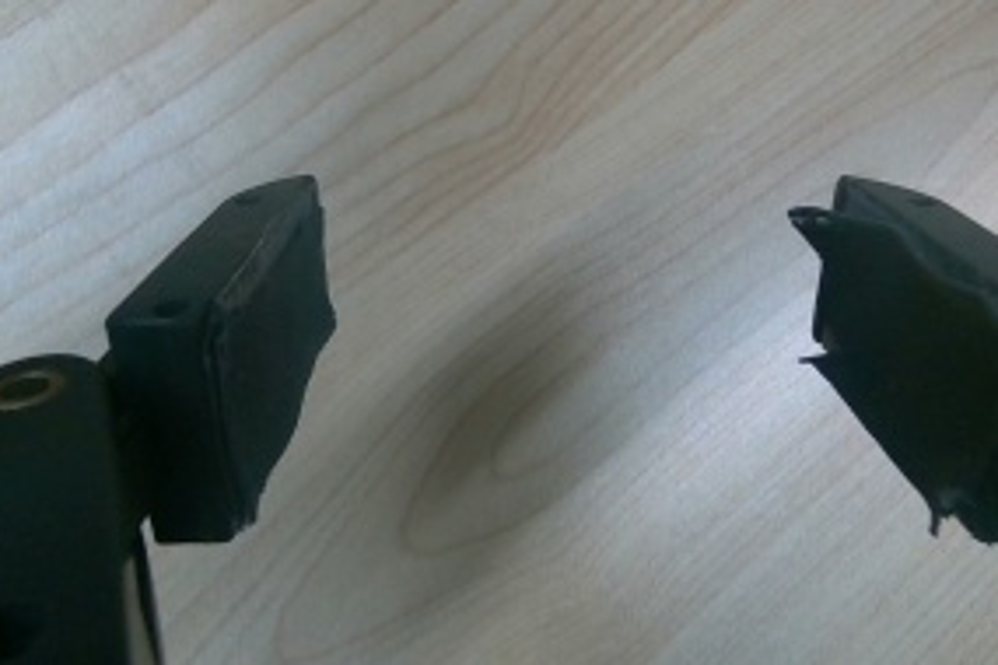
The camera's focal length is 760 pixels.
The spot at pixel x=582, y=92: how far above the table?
0 mm
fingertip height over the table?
49 mm
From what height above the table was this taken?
153 mm
